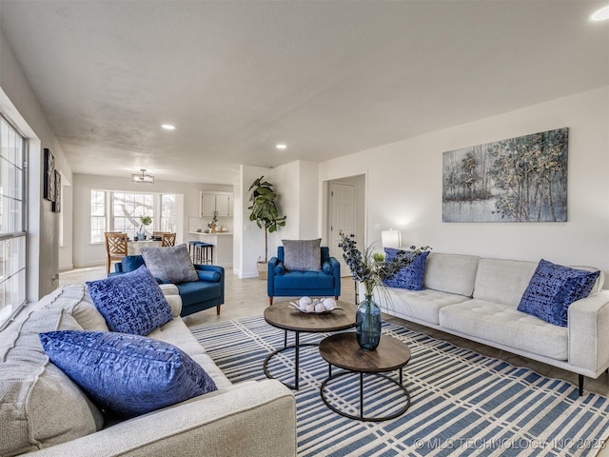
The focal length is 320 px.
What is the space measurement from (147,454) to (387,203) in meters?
4.44

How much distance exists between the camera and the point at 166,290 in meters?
2.78

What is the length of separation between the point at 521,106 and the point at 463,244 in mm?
1580

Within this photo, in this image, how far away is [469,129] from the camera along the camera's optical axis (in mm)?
3744

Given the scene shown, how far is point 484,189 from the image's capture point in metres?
3.58

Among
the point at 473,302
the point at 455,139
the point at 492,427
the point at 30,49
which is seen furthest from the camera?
the point at 455,139

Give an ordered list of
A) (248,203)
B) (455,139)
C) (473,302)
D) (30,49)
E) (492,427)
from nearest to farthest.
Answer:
(492,427) < (30,49) < (473,302) < (455,139) < (248,203)

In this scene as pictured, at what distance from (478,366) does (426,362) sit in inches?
15.9

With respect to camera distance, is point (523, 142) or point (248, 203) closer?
point (523, 142)

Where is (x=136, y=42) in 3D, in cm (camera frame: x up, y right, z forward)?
(124, -112, 211)

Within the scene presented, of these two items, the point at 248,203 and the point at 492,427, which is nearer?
the point at 492,427

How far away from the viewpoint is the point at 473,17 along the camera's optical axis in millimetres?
1840

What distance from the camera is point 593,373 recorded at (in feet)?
6.82

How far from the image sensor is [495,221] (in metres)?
3.50

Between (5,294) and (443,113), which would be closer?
(5,294)

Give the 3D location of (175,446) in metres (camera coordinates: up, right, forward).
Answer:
(-0.55, -0.33, 0.80)

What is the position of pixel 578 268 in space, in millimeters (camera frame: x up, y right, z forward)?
(-336, 2275, 2631)

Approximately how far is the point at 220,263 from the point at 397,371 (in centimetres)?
623

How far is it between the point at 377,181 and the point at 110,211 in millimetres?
7267

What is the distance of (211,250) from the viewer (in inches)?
324

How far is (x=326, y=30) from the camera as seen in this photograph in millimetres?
1972

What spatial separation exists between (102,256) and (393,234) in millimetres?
7715

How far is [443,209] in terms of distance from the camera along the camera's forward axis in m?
4.00
